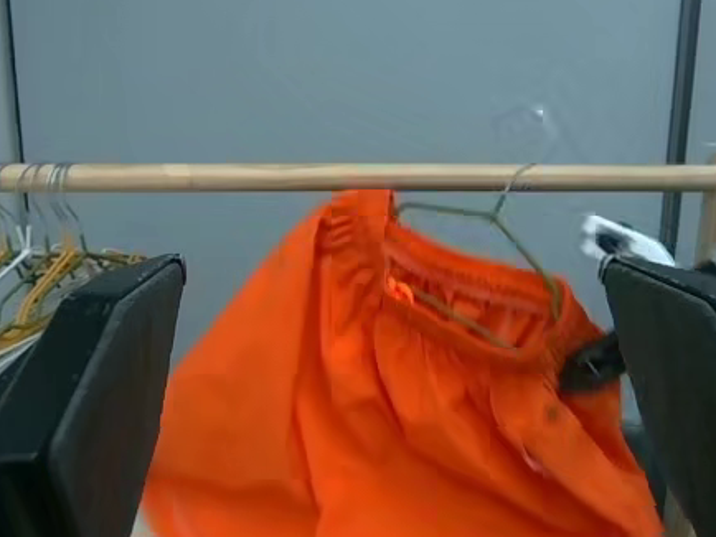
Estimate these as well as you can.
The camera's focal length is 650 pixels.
I want to know how far the shorts @ (413,425) is from the camera. (in centimetres)
45.2 cm

Which would the camera see as farther away: the surface at (698,503) or the surface at (502,447)?
the surface at (502,447)

Which is the far one, the surface at (390,404) or the surface at (165,266)?
the surface at (390,404)

